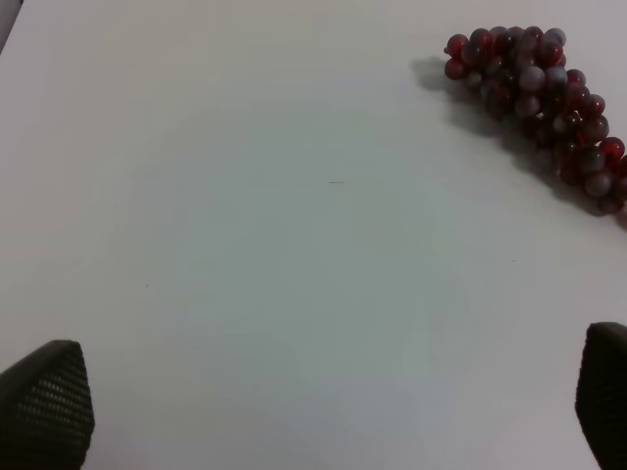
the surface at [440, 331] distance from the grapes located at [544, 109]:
188 mm
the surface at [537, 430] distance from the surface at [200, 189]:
280 mm
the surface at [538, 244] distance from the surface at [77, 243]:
326 mm
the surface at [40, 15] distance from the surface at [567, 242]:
492 mm
